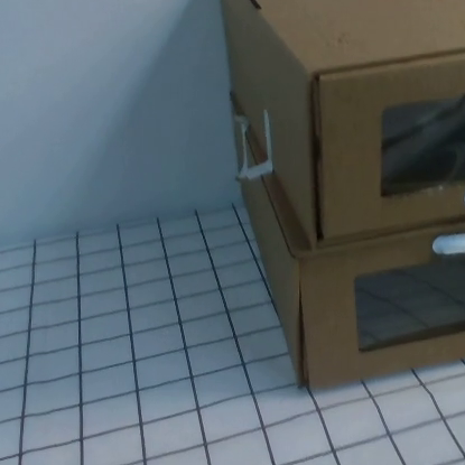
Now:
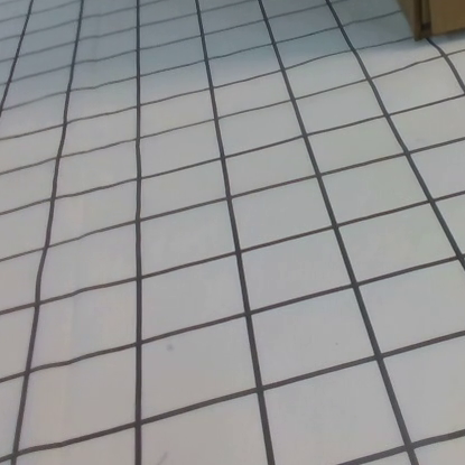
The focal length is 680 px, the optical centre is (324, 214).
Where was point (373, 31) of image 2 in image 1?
[268, 374]
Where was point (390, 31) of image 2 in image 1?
[280, 375]
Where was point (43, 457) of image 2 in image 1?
out of view
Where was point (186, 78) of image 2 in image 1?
[121, 411]
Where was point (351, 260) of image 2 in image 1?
out of view
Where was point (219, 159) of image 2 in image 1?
out of view
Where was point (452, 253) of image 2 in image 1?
out of view
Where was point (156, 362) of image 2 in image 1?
out of view
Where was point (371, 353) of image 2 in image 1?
out of view
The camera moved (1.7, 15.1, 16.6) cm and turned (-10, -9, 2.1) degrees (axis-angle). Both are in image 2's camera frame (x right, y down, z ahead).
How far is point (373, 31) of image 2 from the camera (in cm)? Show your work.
In image 1: (268, 374)
Lens distortion: small
Without the rotation = (268, 374) rotated by (10, 9, -2.1) degrees = (379, 252)
Shift in y = 252 - 31 = 221 px
Pixels from centre = 252 - 214 = 38 px
Depth = (focal length * move down - pixels from centre * move ahead) / shift = (680 * 15.1 - 38 * 16.6) / 221 = (10268 - 630.8) / 221 = 9637.2 / 221 = 43.6 cm
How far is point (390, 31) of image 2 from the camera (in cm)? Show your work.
In image 1: (280, 375)
Lens distortion: small
Without the rotation = (280, 375) rotated by (10, 9, -2.1) degrees = (391, 253)
Shift in y = 253 - 31 = 222 px
Pixels from centre = 253 - 214 = 39 px
Depth = (focal length * move down - pixels from centre * move ahead) / shift = (680 * 15.1 - 39 * 16.6) / 222 = (10268 - 647.4) / 222 = 9620.6 / 222 = 43.3 cm
